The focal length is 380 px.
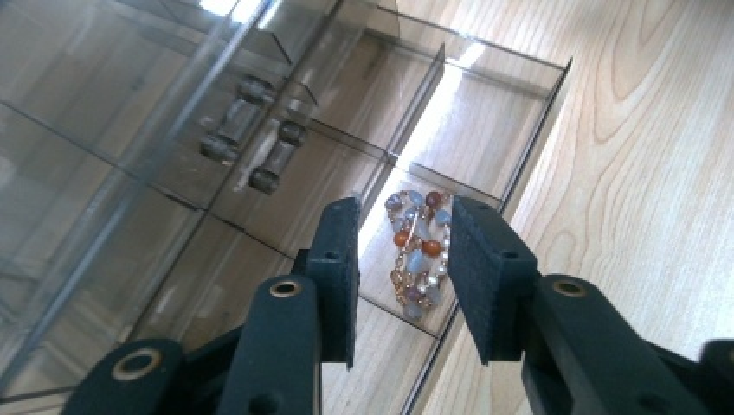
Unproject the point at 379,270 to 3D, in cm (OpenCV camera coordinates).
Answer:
(0.8, 3.4, 20.0)

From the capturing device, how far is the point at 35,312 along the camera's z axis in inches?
4.29

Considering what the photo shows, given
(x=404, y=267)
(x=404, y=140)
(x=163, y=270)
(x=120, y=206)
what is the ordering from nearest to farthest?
(x=120, y=206)
(x=163, y=270)
(x=404, y=267)
(x=404, y=140)

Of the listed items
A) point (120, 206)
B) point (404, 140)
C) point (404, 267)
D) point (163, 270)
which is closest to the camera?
point (120, 206)

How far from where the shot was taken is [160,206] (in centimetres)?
12.8

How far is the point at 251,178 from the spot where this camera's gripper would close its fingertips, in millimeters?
82

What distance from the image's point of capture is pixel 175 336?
16.4cm

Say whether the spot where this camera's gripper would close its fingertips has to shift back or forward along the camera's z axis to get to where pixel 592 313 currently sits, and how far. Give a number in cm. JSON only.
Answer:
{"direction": "back", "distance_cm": 5.1}

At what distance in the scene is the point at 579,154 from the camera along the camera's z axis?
199mm

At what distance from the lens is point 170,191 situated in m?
0.13

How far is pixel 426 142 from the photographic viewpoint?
8.54 inches

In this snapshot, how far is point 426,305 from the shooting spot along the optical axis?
190 millimetres

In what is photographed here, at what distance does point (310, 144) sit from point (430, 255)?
0.10 metres

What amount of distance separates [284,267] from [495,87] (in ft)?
0.53

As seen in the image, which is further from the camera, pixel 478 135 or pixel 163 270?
pixel 478 135

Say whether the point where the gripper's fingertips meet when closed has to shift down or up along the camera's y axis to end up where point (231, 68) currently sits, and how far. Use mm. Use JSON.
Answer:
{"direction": "up", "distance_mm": 55}

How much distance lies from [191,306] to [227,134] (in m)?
0.08

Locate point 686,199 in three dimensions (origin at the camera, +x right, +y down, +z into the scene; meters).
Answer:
(0.158, -0.004, 0.183)

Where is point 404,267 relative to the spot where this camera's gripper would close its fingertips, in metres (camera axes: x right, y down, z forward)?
(0.010, 0.025, 0.086)

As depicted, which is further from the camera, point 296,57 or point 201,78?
point 296,57

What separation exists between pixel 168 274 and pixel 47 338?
0.133ft

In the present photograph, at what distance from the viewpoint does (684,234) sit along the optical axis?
0.586 feet

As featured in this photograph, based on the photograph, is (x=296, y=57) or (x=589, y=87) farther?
(x=589, y=87)

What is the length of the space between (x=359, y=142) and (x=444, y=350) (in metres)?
0.12

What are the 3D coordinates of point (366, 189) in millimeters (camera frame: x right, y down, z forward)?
(0, -10, 215)

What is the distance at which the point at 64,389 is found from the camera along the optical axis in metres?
0.12

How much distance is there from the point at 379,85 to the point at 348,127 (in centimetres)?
3.3
